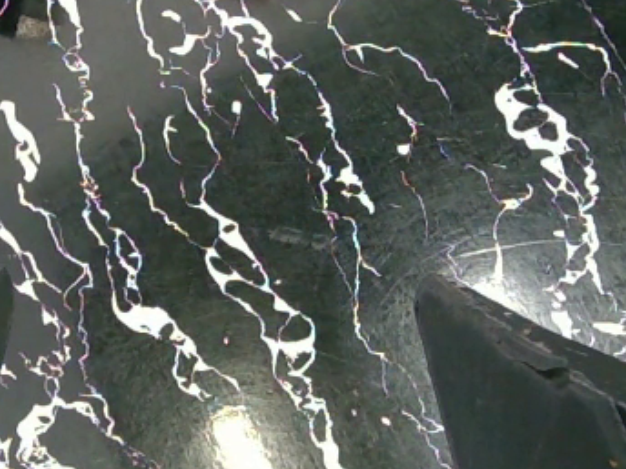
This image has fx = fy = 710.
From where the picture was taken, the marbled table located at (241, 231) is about 14.4 inches away.
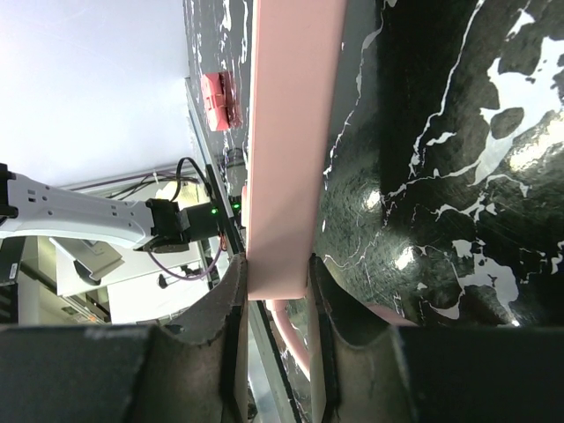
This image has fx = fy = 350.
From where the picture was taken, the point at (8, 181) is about 15.0 inches away.
